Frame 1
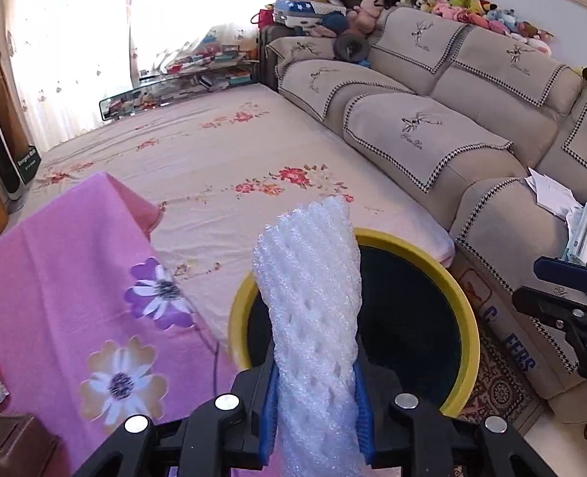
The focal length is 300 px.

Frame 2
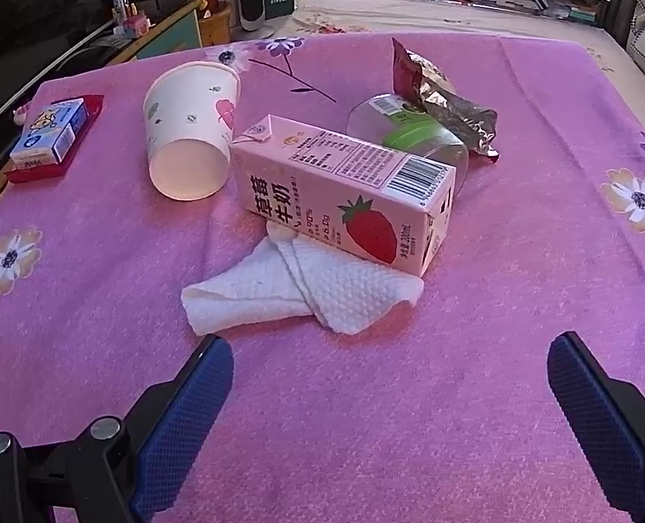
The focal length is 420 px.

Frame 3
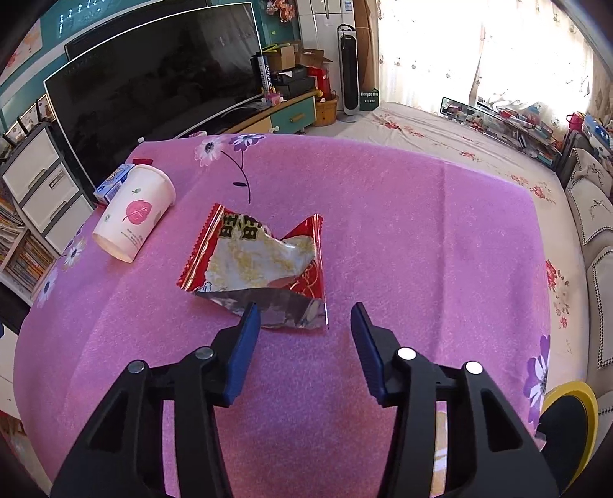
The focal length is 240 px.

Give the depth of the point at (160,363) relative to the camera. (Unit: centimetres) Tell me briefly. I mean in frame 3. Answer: I'd estimate 13.2 cm.
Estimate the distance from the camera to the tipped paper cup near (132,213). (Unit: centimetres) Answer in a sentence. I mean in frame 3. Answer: The camera is 17.3 cm from the tipped paper cup near (132,213).
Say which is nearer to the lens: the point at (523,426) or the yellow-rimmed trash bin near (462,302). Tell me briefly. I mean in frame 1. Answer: Should be the yellow-rimmed trash bin near (462,302).
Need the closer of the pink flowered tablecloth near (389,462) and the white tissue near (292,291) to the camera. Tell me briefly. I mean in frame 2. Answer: The pink flowered tablecloth sits closer.
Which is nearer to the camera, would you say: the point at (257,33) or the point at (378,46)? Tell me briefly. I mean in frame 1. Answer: Closer: the point at (378,46)
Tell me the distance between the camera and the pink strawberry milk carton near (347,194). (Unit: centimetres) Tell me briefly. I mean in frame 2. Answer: 20.1 cm.
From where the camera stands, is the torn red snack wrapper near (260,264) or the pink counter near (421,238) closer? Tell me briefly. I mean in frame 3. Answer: The torn red snack wrapper is nearer the lens.
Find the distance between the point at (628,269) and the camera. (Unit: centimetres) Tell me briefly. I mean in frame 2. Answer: About 21.5 cm.
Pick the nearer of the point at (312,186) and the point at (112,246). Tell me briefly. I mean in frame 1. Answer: The point at (112,246) is closest.
